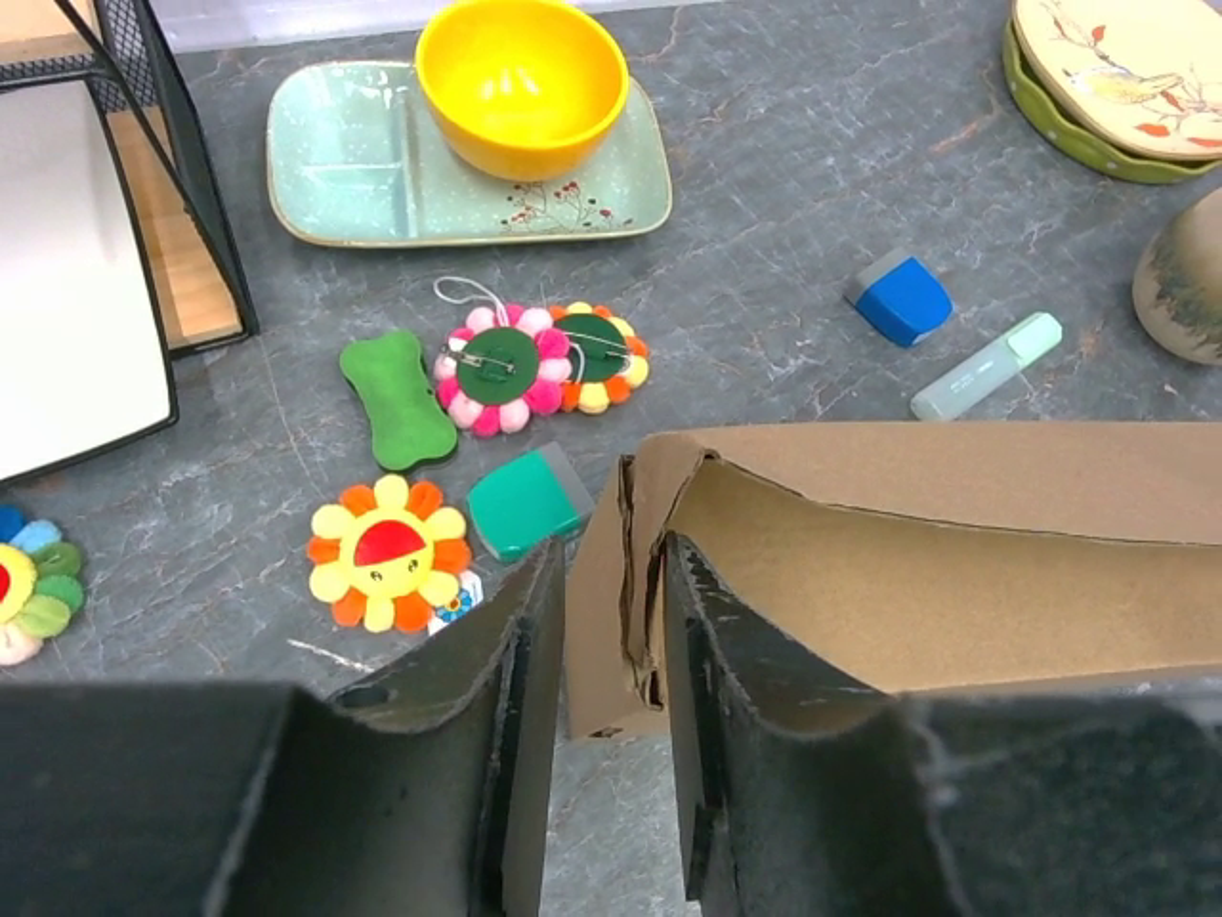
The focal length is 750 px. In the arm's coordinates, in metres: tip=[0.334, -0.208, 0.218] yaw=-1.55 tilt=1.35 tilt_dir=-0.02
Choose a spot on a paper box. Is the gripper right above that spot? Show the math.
Paper box: pixel (974, 558)
Where the gripper would land: (550, 709)
Offset right in the picture: about 0.096 m
Offset up in the picture: about 0.011 m
Picture right, in the arm's axes = (cos(yaw), sin(yaw)) = (cos(-1.55), sin(-1.55)) = (0.021, -1.000)
Picture up, in the arm's axes = (-sin(yaw), cos(yaw)) = (1.000, 0.021)
Move = offset right * picture right + offset up * picture up = 0.096 * (0.021, -1.000) + 0.011 * (1.000, 0.021) = (0.013, -0.096) m
New position = tip + move = (0.334, -0.208) + (0.013, -0.096) = (0.347, -0.304) m
Distance to move = sqrt(0.013^2 + (-0.096)^2) = 0.097 m
Lined up (within 0.02 m)? 0.097 >= 0.02, so no
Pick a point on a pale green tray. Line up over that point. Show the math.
Pale green tray: pixel (363, 170)
Where the gripper would land: (550, 709)
Offset right in the picture: about -0.117 m
Offset up in the picture: about 0.283 m
Picture right, in the arm's axes = (cos(yaw), sin(yaw)) = (cos(-1.55), sin(-1.55)) = (0.021, -1.000)
Picture up, in the arm's axes = (-sin(yaw), cos(yaw)) = (1.000, 0.021)
Move = offset right * picture right + offset up * picture up = -0.117 * (0.021, -1.000) + 0.283 * (1.000, 0.021) = (0.281, 0.123) m
New position = tip + move = (0.334, -0.208) + (0.281, 0.123) = (0.615, -0.085) m
Distance to move = sqrt(0.281^2 + 0.123^2) = 0.307 m
Lined up before the move (within 0.02 m)? 0.307 >= 0.02, so no
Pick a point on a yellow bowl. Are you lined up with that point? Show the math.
Yellow bowl: pixel (524, 77)
Where the gripper would land: (550, 709)
Offset right in the picture: about -0.032 m
Offset up in the picture: about 0.335 m
Picture right, in the arm's axes = (cos(yaw), sin(yaw)) = (cos(-1.55), sin(-1.55)) = (0.021, -1.000)
Picture up, in the arm's axes = (-sin(yaw), cos(yaw)) = (1.000, 0.021)
Move = offset right * picture right + offset up * picture up = -0.032 * (0.021, -1.000) + 0.335 * (1.000, 0.021) = (0.334, 0.039) m
New position = tip + move = (0.334, -0.208) + (0.334, 0.039) = (0.668, -0.169) m
Distance to move = sqrt(0.334^2 + 0.039^2) = 0.336 m
Lined up (within 0.02 m)? 0.336 >= 0.02, so no
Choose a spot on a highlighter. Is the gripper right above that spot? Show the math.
Highlighter: pixel (990, 367)
Where the gripper would land: (550, 709)
Offset right in the picture: about 0.243 m
Offset up in the picture: about 0.187 m
Picture right, in the arm's axes = (cos(yaw), sin(yaw)) = (cos(-1.55), sin(-1.55)) = (0.021, -1.000)
Picture up, in the arm's axes = (-sin(yaw), cos(yaw)) = (1.000, 0.021)
Move = offset right * picture right + offset up * picture up = 0.243 * (0.021, -1.000) + 0.187 * (1.000, 0.021) = (0.192, -0.239) m
New position = tip + move = (0.334, -0.208) + (0.192, -0.239) = (0.526, -0.447) m
Distance to move = sqrt(0.192^2 + (-0.239)^2) = 0.307 m
Lined up (within 0.02 m)? 0.307 >= 0.02, so no
